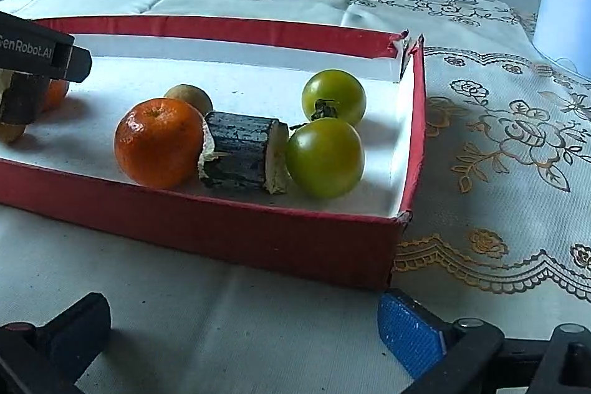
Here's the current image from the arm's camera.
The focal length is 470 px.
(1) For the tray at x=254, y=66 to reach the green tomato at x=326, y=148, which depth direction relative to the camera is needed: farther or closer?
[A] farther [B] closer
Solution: B
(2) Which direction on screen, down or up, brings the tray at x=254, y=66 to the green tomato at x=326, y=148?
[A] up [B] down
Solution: B
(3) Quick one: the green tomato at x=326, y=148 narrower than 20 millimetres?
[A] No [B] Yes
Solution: A
